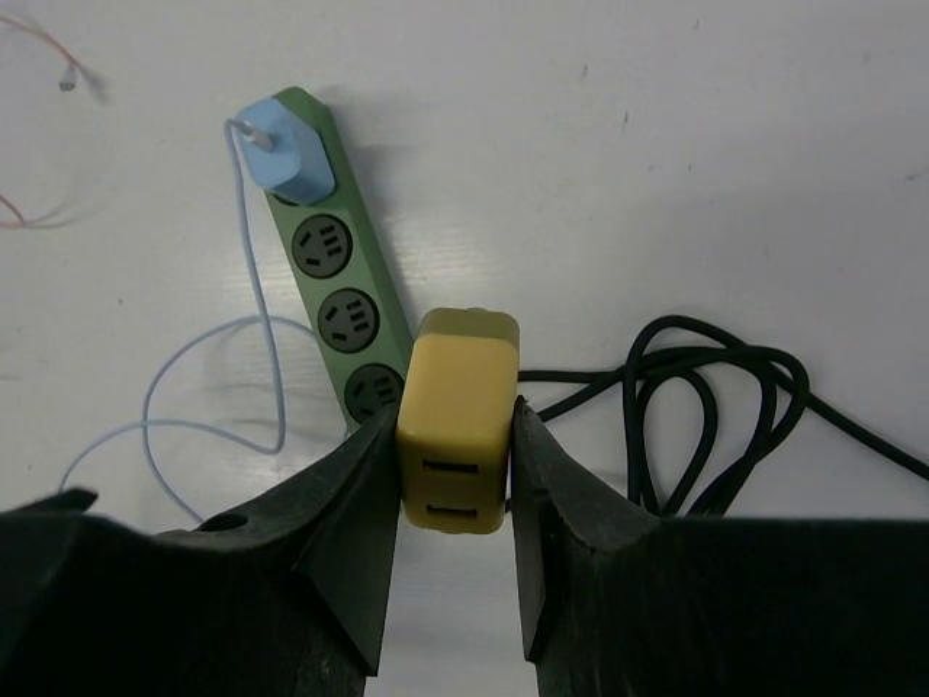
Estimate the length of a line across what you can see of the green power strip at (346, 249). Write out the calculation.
True span ≈ 5.2 cm
Edges: (292, 269), (377, 238)
Span in pixels = √((377 - 292)² + (269 - 238)²) = 90 px
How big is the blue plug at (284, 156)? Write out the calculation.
True span ≈ 5.5 cm
Edges: (264, 99), (302, 204)
Span in pixels = √((302 - 264)² + (204 - 99)²) = 112 px
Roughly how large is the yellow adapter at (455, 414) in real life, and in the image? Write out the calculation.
True span ≈ 5.6 cm
Edges: (443, 530), (467, 309)
Span in pixels = √((467 - 443)² + (530 - 309)²) = 222 px
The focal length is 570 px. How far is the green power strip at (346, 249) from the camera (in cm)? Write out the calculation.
Distance from the camera = focal length × true span / span in pixels = 570 × 5.2 / 90 = 32.9 cm
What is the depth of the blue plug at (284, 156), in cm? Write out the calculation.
Distance from the camera = focal length × true span / span in pixels = 570 × 5.5 / 112 = 28.0 cm
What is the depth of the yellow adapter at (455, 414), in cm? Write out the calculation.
Distance from the camera = focal length × true span / span in pixels = 570 × 5.6 / 222 = 14.4 cm
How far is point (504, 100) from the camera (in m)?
0.327
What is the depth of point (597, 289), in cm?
32.0
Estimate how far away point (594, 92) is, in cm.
31.6
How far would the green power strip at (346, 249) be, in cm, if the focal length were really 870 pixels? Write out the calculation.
Distance from the camera = focal length × true span / span in pixels = 870 × 5.2 / 90 = 50.3 cm
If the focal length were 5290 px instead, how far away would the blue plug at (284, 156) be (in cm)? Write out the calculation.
Distance from the camera = focal length × true span / span in pixels = 5290 × 5.5 / 112 = 259.8 cm
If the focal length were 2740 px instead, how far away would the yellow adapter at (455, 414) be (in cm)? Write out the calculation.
Distance from the camera = focal length × true span / span in pixels = 2740 × 5.6 / 222 = 69.1 cm
